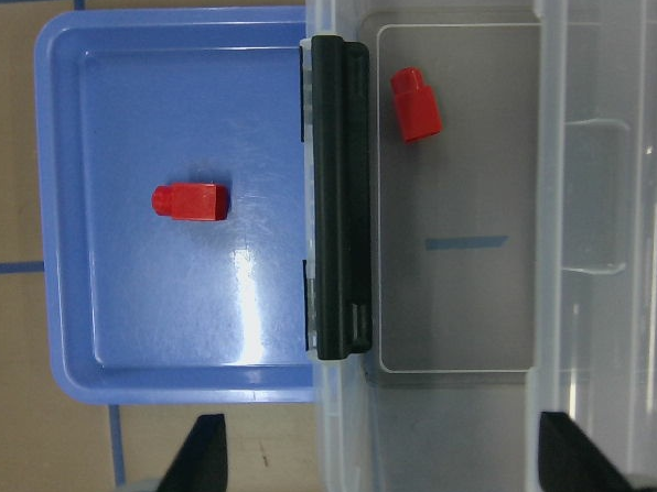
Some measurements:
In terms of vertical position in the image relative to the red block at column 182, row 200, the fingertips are further down.
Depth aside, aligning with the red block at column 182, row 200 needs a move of 15 cm to the left and 6 cm up.
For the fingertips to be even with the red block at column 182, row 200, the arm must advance 28 cm.
